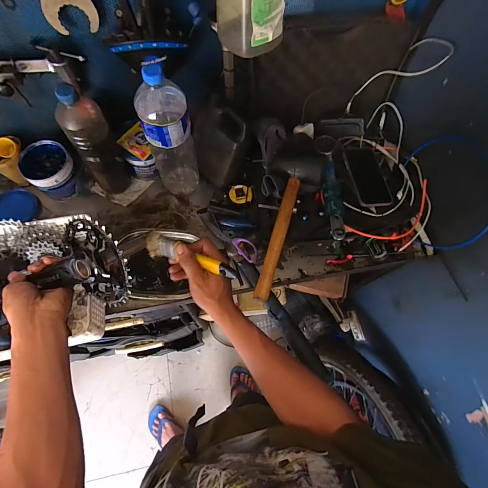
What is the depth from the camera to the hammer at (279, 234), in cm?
59.9
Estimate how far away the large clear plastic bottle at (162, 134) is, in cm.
57.6
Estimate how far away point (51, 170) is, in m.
0.590
